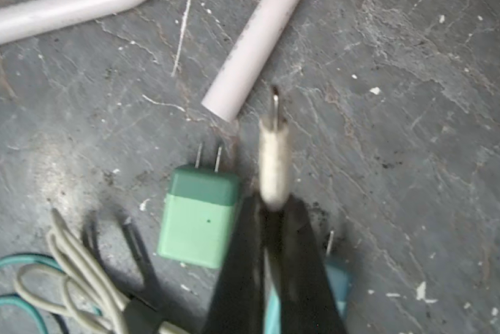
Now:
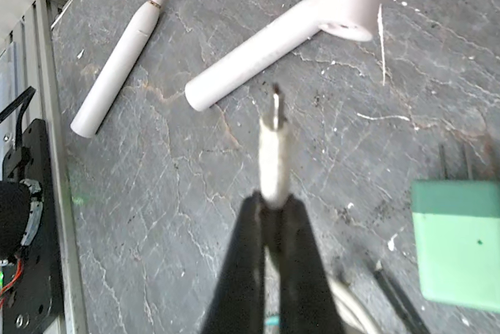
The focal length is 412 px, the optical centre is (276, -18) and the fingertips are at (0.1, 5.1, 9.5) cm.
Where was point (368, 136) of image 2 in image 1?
[147, 116]
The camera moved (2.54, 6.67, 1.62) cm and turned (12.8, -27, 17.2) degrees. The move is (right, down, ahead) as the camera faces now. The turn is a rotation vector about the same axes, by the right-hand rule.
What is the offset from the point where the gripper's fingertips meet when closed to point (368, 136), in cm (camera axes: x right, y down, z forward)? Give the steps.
Match in image 1: (147, 116)
Lens distortion: small
With the camera's turn undone = (147, 116) rotated by (-12.8, 27, -17.2) degrees = (406, 232)
Shift in y = 232 - 136 = 96 px
Pixels from centre = 232 - (-18) = 250 px
Depth = (focal length · move down - pixels from centre · move ahead) / shift = (412 · 6.67 - 250 · 1.62) / 96 = (2748.04 - 405) / 96 = 2343.04 / 96 = 24.4 cm
Right of the camera ≈ 5.4 cm
Down from the camera ≈ 8.5 cm
From the fingertips = (right, down, depth) - fingertips = (5.4, 8.5, 24.4) - (0.1, 5.1, 9.5) = (5.3, 3.4, 14.9) cm
Between the fingers? no
